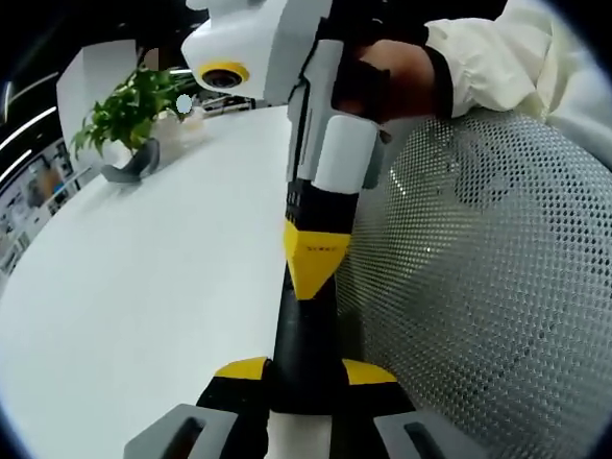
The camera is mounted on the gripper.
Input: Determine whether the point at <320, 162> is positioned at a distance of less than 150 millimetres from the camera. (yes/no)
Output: Yes.
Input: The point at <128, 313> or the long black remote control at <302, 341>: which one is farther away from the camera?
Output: I'd go with the point at <128, 313>.
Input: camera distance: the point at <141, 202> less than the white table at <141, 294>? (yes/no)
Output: No.
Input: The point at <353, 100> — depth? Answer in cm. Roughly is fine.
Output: Maybe 7 centimetres.
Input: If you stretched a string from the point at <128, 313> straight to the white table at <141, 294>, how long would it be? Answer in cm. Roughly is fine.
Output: Just about 2 centimetres.
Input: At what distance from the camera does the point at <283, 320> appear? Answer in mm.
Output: About 122 millimetres.
